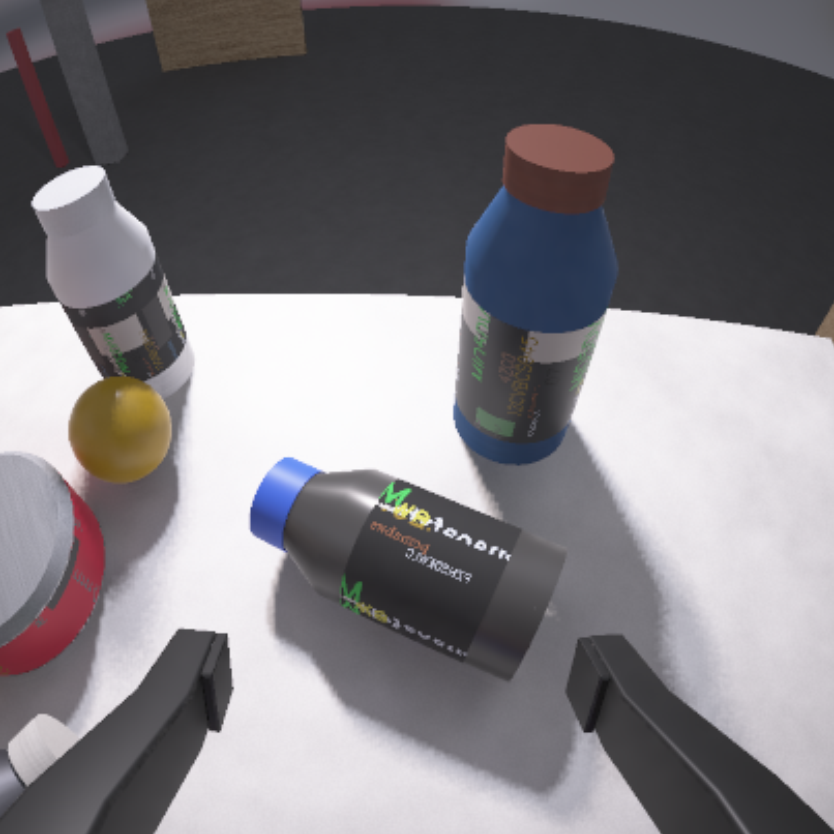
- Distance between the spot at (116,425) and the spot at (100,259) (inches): 2.4
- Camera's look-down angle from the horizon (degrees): 53
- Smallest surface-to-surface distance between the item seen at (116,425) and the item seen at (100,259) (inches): 0.3
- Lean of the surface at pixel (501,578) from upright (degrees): 83
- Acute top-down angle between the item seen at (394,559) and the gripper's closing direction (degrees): 27
